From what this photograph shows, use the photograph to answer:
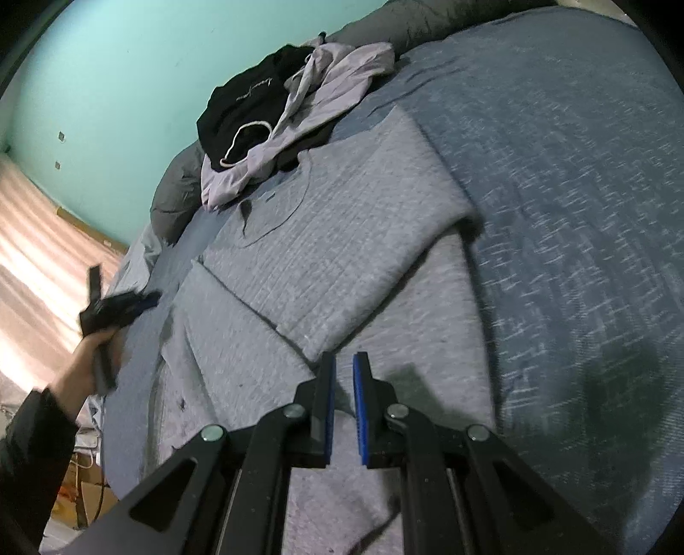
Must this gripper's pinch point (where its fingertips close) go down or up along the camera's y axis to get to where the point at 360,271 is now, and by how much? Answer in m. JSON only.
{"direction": "up", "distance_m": 0.052}

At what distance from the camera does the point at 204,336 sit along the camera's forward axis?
0.315 m

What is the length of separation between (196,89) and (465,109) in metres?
1.173

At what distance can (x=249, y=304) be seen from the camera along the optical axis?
27.5cm

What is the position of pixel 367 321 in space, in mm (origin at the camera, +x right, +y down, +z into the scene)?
(17, 18, 174)

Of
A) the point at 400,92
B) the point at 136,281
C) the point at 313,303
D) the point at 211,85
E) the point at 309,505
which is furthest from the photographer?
the point at 136,281

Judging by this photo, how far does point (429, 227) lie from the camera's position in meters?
0.146

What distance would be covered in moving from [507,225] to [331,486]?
0.641ft

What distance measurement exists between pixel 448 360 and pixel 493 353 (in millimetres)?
30

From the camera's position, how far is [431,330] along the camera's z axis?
0.132m

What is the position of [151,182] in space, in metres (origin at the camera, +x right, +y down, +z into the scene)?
(-1.092, -0.646, 1.129)

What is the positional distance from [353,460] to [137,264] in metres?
1.493

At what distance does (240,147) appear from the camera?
513mm

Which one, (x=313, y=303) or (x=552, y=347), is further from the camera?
(x=313, y=303)

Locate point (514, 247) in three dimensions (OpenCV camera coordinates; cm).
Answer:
(10.8, -2.9, 13.5)

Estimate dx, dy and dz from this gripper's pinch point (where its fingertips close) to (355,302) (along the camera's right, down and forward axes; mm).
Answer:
(8, -31, 41)

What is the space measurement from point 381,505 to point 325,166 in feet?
1.110

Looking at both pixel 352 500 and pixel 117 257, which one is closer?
pixel 352 500

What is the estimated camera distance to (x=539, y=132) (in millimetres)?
145

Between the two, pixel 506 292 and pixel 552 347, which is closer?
pixel 552 347

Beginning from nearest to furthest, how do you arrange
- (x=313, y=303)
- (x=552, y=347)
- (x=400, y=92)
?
(x=552, y=347)
(x=313, y=303)
(x=400, y=92)

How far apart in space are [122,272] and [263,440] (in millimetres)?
1770

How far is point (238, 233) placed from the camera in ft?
1.321

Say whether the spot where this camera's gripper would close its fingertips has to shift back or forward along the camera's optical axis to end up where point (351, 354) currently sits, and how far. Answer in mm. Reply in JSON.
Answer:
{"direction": "forward", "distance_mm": 41}

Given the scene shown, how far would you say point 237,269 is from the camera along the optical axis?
33.7 cm

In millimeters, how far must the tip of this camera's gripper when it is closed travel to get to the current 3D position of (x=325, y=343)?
51

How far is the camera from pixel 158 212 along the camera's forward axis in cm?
84.6
